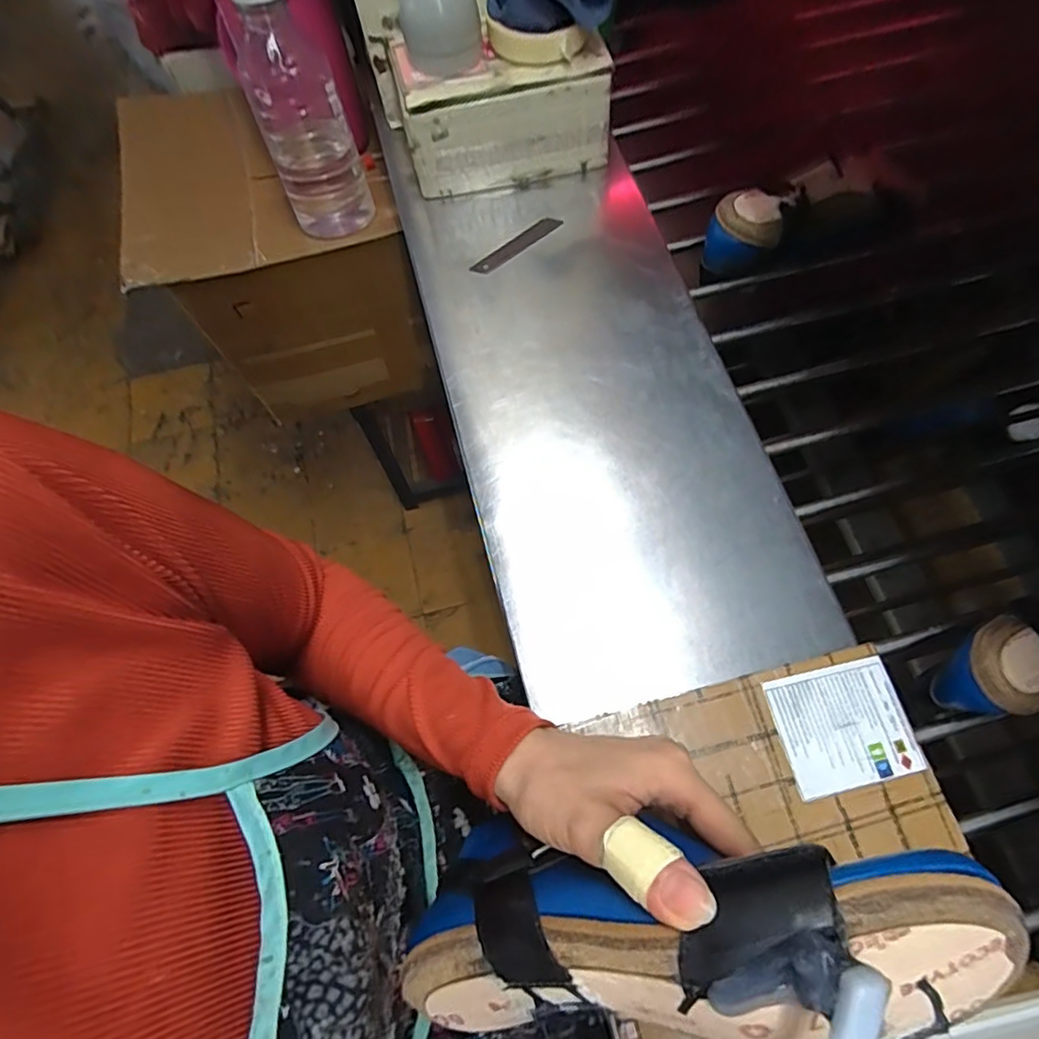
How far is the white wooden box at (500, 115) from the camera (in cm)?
57.0
